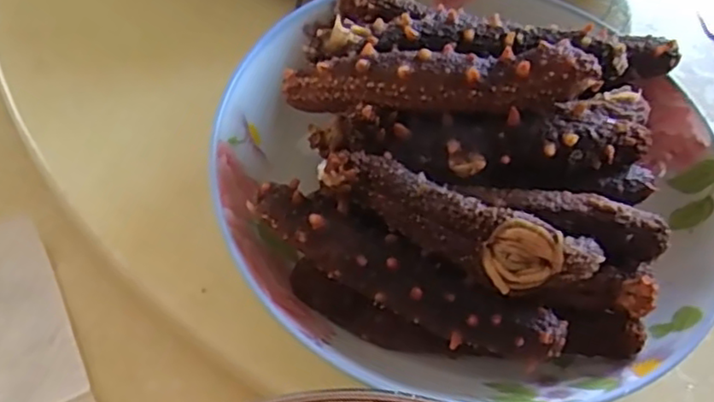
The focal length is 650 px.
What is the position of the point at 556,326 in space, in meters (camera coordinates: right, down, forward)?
(0.063, 0.040, 0.207)

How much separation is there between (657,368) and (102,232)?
0.684 ft

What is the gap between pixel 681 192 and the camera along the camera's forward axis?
26.4cm

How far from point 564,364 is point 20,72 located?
0.26 m

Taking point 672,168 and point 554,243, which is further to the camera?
point 672,168

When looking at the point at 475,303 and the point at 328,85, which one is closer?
the point at 475,303

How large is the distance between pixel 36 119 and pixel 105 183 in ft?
0.15

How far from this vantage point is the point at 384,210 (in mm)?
212

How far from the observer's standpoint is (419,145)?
0.22 meters

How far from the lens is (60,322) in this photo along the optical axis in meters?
0.28

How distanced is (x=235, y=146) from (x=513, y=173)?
10.3 centimetres

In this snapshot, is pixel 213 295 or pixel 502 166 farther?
pixel 213 295

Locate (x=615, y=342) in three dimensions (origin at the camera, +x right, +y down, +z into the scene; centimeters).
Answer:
(8.6, 4.7, 21.8)

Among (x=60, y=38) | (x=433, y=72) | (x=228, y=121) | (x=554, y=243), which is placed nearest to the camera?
(x=554, y=243)

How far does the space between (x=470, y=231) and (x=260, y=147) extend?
9.9 centimetres

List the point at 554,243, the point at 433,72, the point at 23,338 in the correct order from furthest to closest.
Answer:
1. the point at 23,338
2. the point at 433,72
3. the point at 554,243

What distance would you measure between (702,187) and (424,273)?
0.421ft

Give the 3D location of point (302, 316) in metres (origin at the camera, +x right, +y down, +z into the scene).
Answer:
(-0.018, 0.039, 0.218)

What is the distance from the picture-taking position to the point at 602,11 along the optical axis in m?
0.35

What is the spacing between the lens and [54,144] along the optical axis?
0.28 m

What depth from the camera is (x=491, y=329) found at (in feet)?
0.67

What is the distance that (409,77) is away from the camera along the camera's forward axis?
0.725 ft

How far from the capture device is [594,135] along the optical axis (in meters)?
0.23
